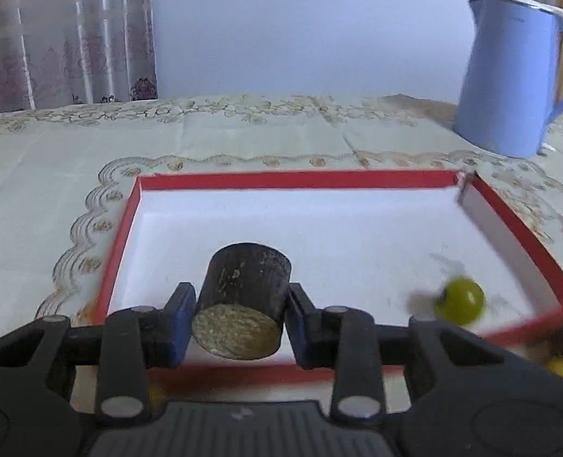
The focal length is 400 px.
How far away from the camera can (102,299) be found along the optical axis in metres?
0.21

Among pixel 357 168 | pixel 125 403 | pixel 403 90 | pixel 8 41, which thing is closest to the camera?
pixel 125 403

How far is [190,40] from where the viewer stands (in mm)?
1160

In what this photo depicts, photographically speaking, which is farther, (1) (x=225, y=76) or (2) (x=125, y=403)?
(1) (x=225, y=76)

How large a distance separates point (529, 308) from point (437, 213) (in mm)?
132

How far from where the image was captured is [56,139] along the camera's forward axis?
0.46 metres

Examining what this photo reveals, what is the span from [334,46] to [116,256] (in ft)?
3.41

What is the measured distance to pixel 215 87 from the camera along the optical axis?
1230 millimetres

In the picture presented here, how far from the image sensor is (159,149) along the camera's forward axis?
45.1 centimetres

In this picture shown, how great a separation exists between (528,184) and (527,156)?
0.11 meters

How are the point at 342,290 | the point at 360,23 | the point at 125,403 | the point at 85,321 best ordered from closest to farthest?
1. the point at 125,403
2. the point at 85,321
3. the point at 342,290
4. the point at 360,23

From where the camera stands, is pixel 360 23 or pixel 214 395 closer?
pixel 214 395

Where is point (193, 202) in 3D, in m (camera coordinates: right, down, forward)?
(-0.074, -0.021, 0.335)

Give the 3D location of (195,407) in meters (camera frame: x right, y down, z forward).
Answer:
(-0.014, 0.031, 0.062)

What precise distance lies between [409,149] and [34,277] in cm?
44.6

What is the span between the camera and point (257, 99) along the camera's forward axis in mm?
622

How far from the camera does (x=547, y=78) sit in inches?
18.33

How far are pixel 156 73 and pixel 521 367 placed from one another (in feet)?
4.53

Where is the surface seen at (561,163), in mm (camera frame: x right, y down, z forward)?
(440, -88, 514)

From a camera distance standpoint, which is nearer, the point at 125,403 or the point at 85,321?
the point at 125,403

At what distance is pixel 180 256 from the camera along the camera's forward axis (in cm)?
29.2

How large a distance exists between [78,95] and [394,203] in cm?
103.8

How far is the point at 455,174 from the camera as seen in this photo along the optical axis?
1.218 feet
